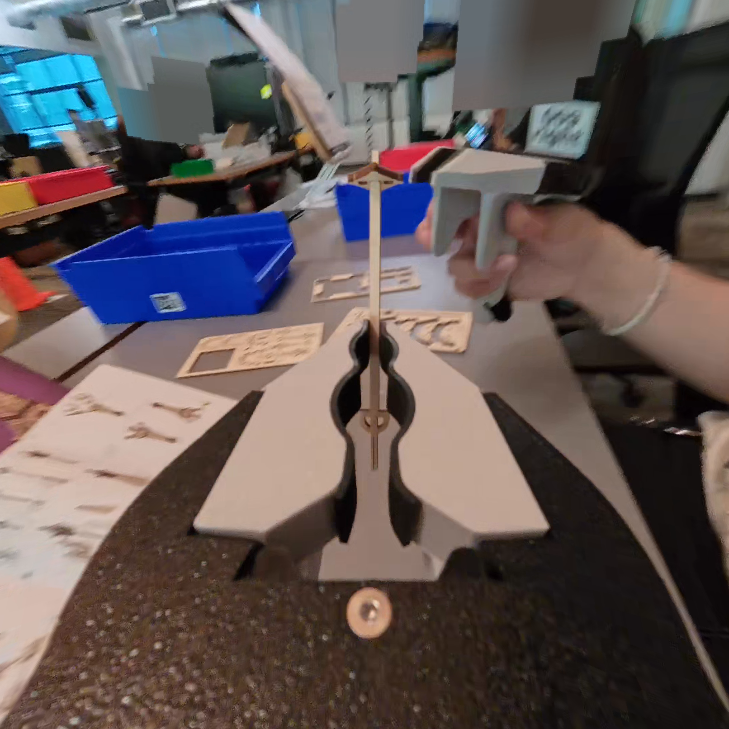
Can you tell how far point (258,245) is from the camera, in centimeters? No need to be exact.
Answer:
68 cm
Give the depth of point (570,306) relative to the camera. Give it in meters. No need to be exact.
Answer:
0.84 m
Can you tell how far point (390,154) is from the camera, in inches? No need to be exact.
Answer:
54 in
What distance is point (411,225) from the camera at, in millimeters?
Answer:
798 mm
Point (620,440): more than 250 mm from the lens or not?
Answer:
yes
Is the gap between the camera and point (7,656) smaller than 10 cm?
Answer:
no
